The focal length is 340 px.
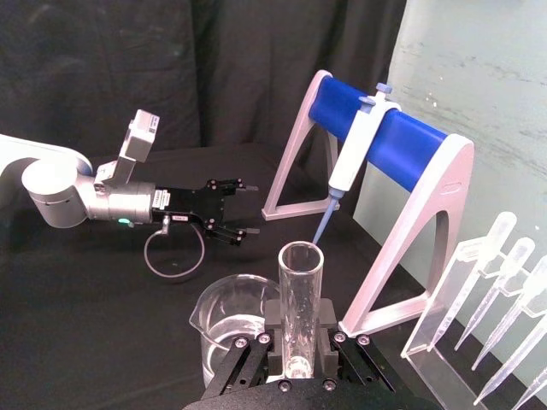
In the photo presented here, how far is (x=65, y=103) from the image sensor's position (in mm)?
728

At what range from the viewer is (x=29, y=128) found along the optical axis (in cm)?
73.3

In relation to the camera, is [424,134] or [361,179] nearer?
[424,134]

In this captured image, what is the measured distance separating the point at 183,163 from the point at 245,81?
0.26 m

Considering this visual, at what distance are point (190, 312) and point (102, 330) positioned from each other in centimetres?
11.0

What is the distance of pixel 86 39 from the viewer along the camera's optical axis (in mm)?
671

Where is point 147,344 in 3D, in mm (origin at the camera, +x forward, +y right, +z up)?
(412, -154, -171)

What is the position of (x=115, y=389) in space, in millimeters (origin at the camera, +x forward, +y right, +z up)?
(366, -172, -201)

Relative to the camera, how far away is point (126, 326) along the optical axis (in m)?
0.43

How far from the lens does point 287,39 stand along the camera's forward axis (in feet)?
2.64

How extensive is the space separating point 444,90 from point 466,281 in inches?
22.66

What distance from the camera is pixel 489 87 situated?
2.209 feet

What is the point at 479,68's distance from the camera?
682 mm

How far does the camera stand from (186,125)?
84.1 cm

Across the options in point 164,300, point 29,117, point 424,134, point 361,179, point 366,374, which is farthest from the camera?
point 361,179

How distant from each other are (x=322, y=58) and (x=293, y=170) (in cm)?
29.9

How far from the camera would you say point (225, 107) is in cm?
86.5

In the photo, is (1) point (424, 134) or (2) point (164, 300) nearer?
(1) point (424, 134)

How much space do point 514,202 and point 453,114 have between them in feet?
0.76

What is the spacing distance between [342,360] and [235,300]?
251 mm

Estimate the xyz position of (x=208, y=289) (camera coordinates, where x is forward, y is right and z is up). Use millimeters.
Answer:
(342, -65, -85)

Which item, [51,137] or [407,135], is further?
[51,137]

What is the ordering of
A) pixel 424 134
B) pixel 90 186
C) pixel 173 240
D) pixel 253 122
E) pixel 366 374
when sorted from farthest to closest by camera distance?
pixel 253 122 > pixel 173 240 > pixel 90 186 > pixel 424 134 > pixel 366 374
